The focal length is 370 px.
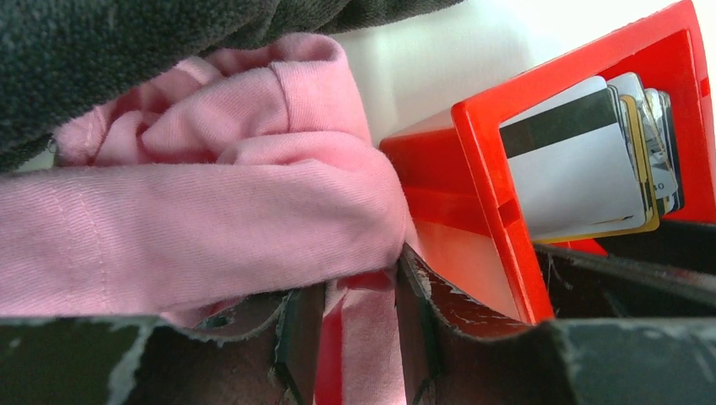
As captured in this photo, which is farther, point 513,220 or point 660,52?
point 660,52

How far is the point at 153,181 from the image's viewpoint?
0.086m

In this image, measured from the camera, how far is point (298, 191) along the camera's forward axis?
0.307ft

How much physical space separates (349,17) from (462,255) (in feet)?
0.351

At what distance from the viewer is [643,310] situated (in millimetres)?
110

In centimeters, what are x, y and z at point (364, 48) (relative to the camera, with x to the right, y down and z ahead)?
(0.0, -7.1, 16.6)

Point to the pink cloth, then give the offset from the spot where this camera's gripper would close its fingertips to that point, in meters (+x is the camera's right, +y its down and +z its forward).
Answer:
[187, 194], offset (-0.040, -0.021, -0.063)

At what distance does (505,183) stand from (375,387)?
10.4 cm

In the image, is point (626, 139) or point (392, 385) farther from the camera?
point (392, 385)

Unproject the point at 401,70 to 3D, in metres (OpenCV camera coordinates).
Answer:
(0.018, -0.064, 0.174)

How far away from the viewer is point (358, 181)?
10.5 cm

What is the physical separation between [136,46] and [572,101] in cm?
12.9

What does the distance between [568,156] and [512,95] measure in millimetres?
44

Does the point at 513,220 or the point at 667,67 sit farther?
the point at 667,67

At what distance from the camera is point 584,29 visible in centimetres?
21.8

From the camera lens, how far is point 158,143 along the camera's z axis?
3.97 inches

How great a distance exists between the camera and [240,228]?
0.090 m

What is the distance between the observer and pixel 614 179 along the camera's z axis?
0.133 meters
